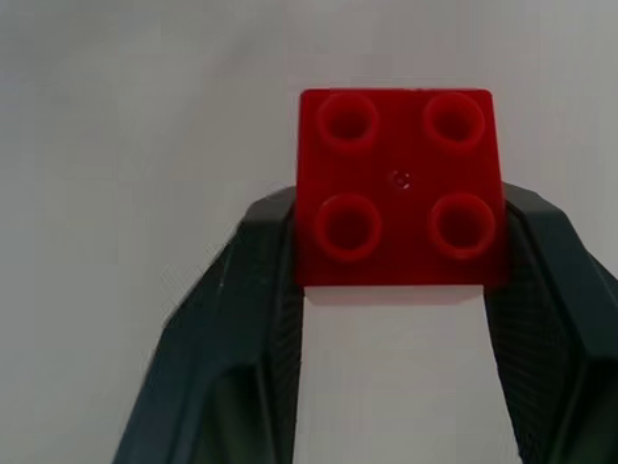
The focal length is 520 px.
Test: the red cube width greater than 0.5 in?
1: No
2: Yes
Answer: 2
